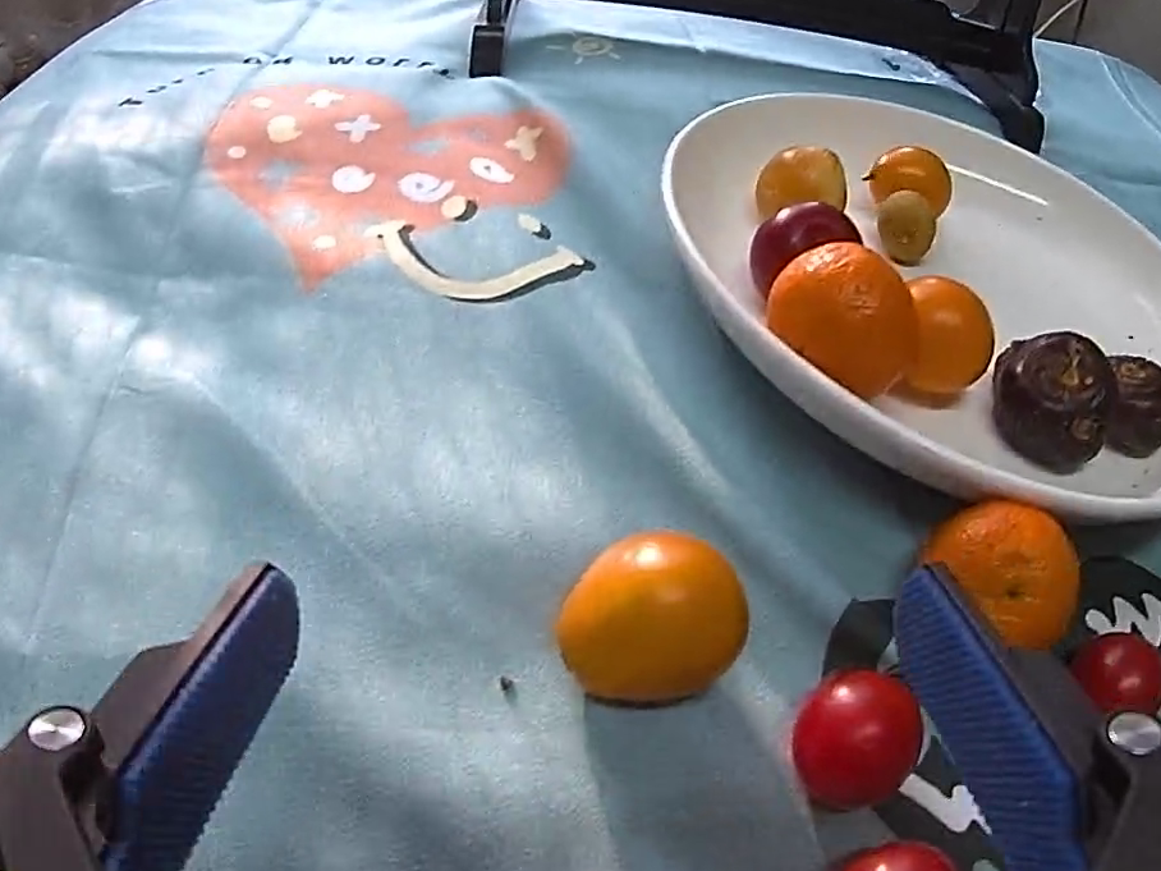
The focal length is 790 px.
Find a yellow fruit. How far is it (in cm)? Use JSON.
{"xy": [654, 624], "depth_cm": 15.5}
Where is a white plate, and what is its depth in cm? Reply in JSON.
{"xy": [1051, 255], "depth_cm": 33.7}
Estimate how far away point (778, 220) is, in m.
0.253
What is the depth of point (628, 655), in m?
0.156
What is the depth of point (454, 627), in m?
0.176
